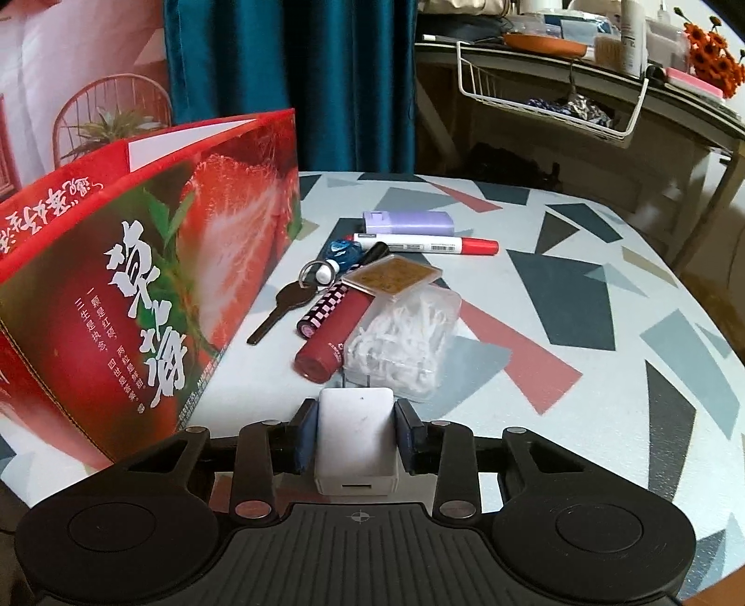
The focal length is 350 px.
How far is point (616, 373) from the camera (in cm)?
20.3
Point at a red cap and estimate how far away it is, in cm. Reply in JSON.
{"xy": [469, 244], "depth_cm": 32.1}
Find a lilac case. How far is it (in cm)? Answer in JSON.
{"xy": [378, 222], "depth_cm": 33.6}
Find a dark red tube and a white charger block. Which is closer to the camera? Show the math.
Dark red tube: at (319, 358), depth: about 19.7 cm
White charger block: at (355, 438), depth: about 12.3 cm
Depths: 12.3 < 19.7
Answer: white charger block
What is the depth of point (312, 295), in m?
0.27
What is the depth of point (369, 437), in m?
0.12
